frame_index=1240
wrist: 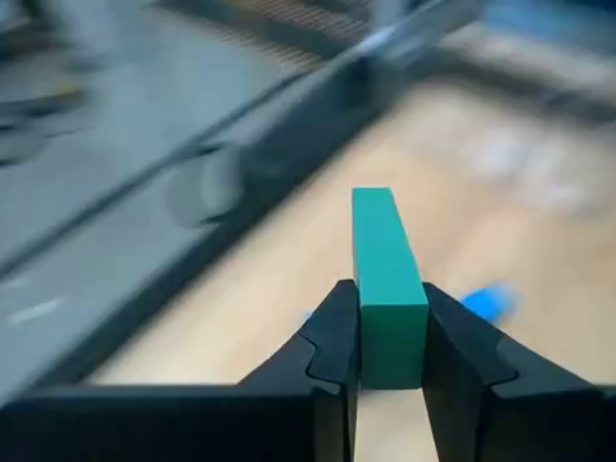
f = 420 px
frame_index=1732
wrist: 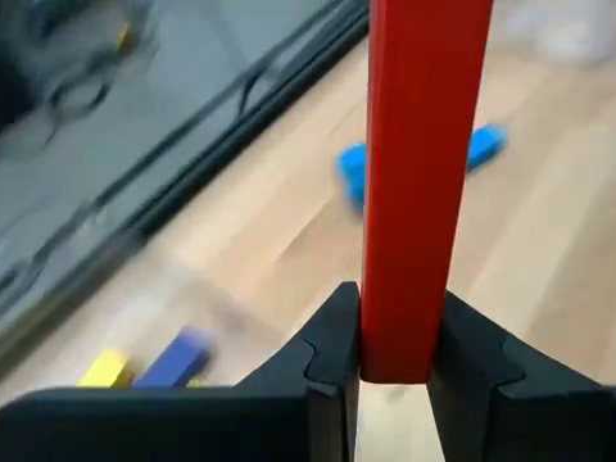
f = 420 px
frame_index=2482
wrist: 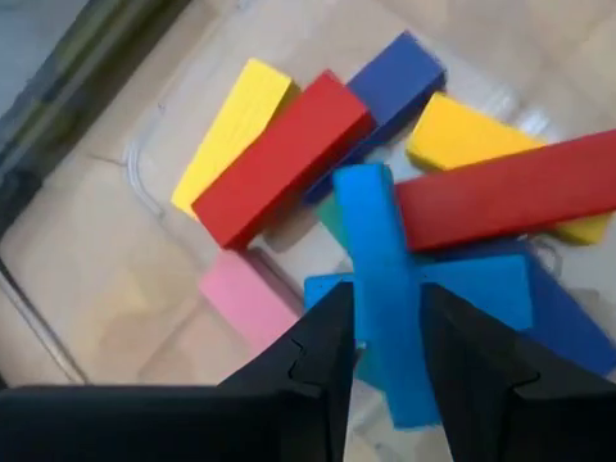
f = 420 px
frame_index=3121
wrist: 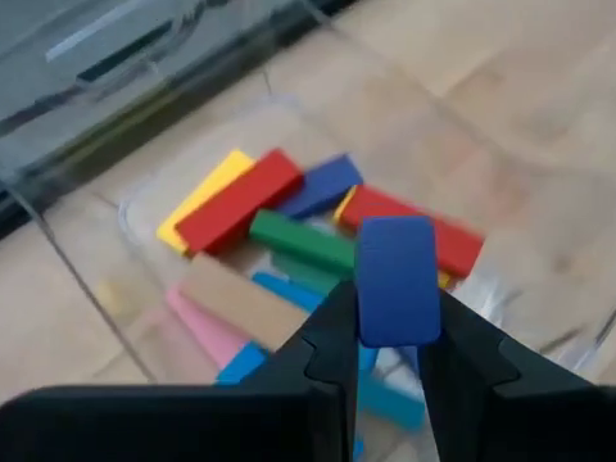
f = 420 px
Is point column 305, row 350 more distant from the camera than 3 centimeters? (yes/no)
yes
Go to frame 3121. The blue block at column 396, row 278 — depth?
7.5 centimeters from the camera.
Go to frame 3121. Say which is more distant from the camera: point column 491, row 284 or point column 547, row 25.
The farther one is point column 547, row 25.
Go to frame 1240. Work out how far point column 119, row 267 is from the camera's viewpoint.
It's roughly 143.9 centimeters from the lens.
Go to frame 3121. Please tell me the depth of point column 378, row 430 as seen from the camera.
It's 21.0 centimeters away.
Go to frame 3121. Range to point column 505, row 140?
It's roughly 26.9 centimeters from the lens.
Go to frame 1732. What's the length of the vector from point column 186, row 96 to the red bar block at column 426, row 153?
roughly 205.5 centimeters
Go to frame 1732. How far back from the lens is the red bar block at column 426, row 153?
Looks like 6.3 centimeters.
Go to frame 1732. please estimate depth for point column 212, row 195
Approximately 39.9 centimeters.
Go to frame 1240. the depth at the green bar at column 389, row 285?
Roughly 9.1 centimeters from the viewpoint.
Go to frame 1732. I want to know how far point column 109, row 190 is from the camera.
It's 168.6 centimeters away.
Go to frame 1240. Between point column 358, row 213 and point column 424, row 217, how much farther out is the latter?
24.9 centimeters.
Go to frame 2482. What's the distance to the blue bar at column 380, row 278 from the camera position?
Somewhere near 11.9 centimeters.
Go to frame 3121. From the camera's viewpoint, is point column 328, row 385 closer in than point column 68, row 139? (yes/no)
yes
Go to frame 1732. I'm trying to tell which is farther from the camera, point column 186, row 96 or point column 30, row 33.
Point column 30, row 33 is deeper.
